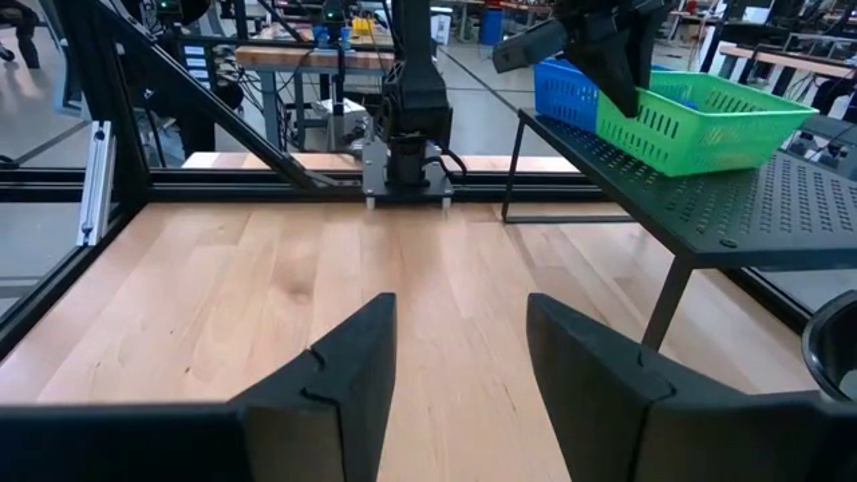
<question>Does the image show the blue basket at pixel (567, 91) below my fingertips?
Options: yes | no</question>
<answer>no</answer>
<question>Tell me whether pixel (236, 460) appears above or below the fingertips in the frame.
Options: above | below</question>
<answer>below</answer>
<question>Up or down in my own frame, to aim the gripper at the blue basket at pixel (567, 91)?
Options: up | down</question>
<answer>up</answer>
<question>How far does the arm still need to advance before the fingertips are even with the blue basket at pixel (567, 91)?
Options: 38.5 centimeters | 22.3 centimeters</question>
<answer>38.5 centimeters</answer>
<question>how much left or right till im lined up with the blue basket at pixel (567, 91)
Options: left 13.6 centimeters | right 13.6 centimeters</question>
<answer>right 13.6 centimeters</answer>
